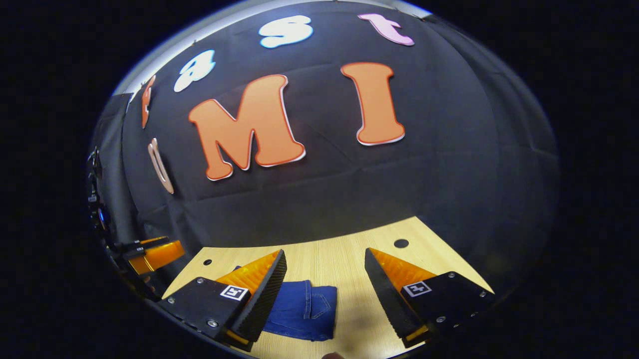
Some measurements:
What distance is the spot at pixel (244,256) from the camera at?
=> Looking through the camera, the spot at pixel (244,256) is about 58.9 centimetres away.
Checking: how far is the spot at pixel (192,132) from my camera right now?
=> From where the picture was taken, the spot at pixel (192,132) is about 38.9 centimetres away.
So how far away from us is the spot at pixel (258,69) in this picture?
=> Seen from the camera, the spot at pixel (258,69) lies at a depth of 33.8 centimetres.
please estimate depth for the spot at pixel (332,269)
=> Relative to the camera, the spot at pixel (332,269) sits at a depth of 44.3 centimetres.
